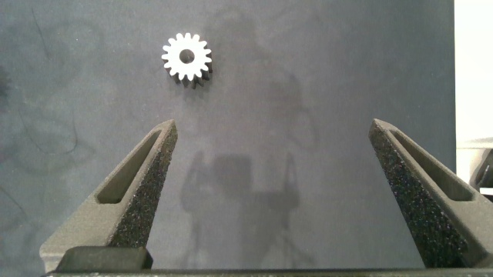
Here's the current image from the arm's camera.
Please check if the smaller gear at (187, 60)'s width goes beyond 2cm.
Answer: yes
